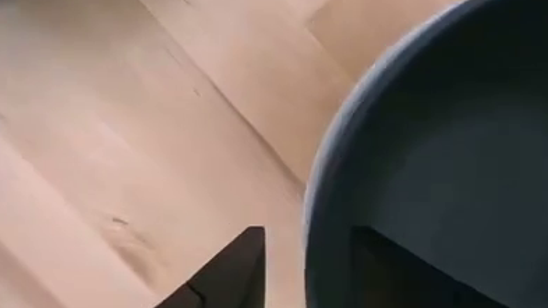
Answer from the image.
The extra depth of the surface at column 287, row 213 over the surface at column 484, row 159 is 5.3 cm.
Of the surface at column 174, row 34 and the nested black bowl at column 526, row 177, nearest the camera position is the nested black bowl at column 526, row 177.
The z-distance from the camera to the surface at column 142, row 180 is 21.6 cm.
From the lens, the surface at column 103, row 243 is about 22.3 cm away.
